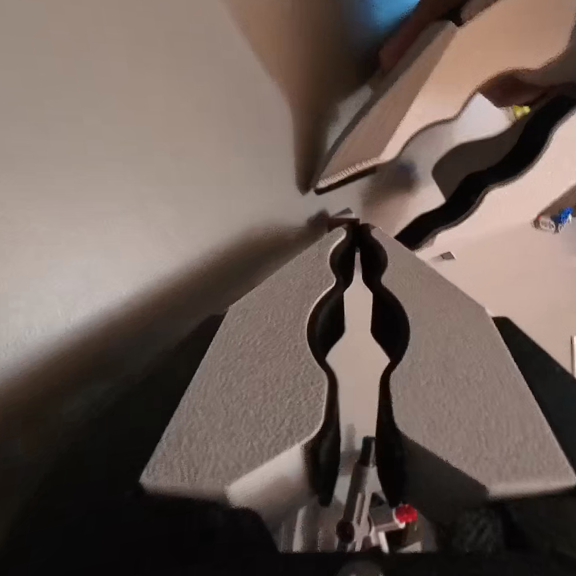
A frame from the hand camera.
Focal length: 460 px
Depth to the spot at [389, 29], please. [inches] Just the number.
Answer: 7.5
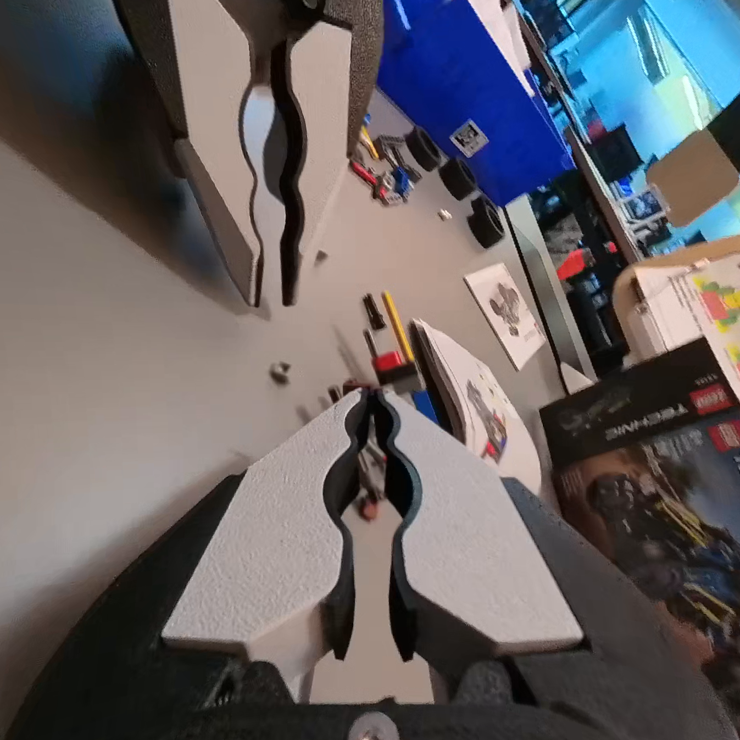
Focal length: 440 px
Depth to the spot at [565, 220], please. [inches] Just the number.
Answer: 106.7
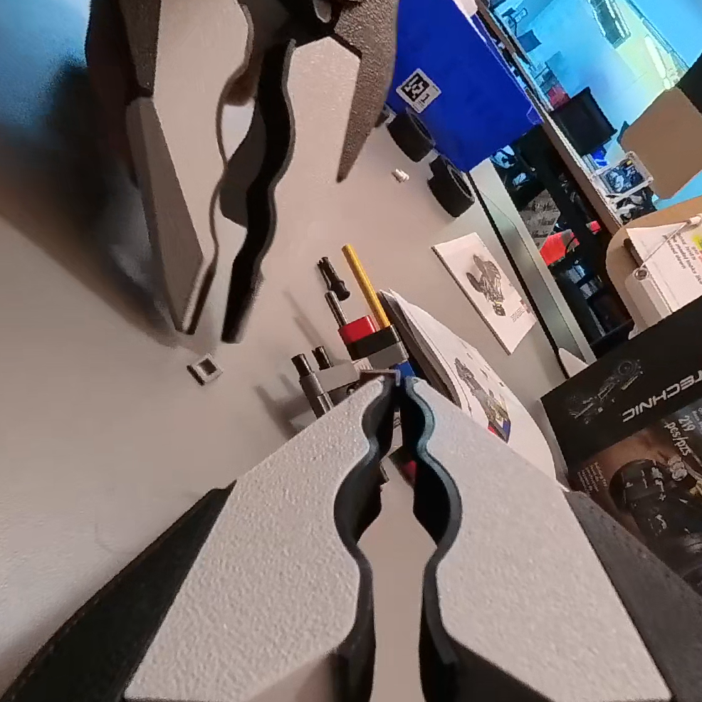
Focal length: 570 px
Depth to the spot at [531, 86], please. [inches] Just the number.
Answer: 189.7
